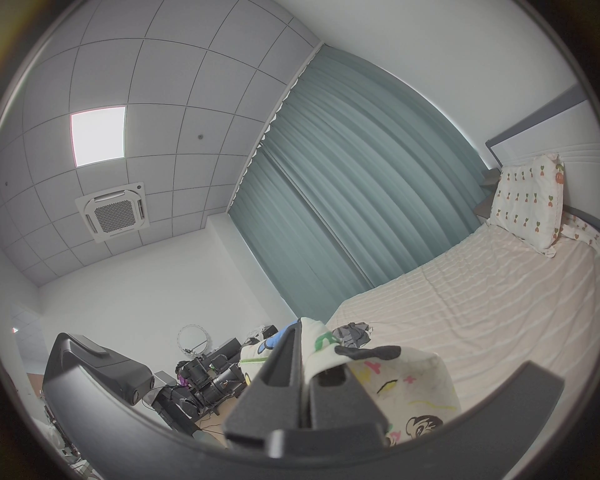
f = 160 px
When the spot at (337, 205) and the spot at (157, 247) are compared by distance to the camera, the closer is the spot at (337, 205).
In this image, the depth of the spot at (370, 236) is roughly 1.66 m.
The real-world distance between the spot at (355, 141) and the spot at (337, 205) is approximately 0.72 m.
Relative to the camera, the spot at (248, 333) sits at a depth of 2.49 m.
The spot at (370, 236) and the spot at (157, 247) sit about 3.48 m from each other.
The photo places the spot at (419, 151) at a depth of 1.14 m.
